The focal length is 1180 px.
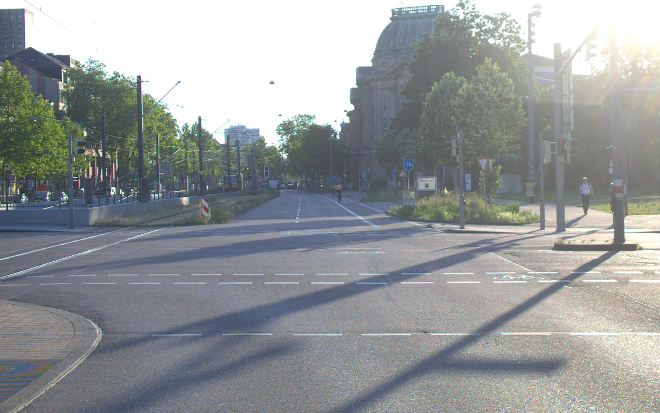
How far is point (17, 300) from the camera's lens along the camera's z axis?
15.9 m

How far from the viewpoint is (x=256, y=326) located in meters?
12.7

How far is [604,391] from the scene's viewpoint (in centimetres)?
883

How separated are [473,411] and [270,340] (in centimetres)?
374

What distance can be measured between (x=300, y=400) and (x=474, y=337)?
12.7 ft

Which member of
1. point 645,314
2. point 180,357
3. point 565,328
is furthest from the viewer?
point 645,314

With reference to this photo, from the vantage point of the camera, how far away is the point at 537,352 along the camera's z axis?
1080cm

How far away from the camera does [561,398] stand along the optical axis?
864cm

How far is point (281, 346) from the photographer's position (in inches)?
442

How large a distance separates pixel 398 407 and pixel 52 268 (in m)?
14.7

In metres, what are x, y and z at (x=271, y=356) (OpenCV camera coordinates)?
(-0.51, 1.38, 10.61)

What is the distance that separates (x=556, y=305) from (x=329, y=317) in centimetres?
320

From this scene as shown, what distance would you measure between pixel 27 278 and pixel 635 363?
12336 mm

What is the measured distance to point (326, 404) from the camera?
8.30 meters

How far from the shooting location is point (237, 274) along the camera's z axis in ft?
65.7

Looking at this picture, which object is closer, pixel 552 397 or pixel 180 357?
pixel 552 397

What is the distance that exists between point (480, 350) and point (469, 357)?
633 millimetres

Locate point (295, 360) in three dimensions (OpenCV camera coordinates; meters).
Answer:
(-0.29, 1.38, 10.35)

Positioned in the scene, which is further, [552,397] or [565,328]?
[565,328]

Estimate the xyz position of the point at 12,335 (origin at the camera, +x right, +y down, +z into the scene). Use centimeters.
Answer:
(-319, 133, 1190)

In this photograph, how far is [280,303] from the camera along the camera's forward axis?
15278mm

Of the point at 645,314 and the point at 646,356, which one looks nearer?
the point at 646,356

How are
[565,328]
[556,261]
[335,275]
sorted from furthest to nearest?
1. [556,261]
2. [335,275]
3. [565,328]
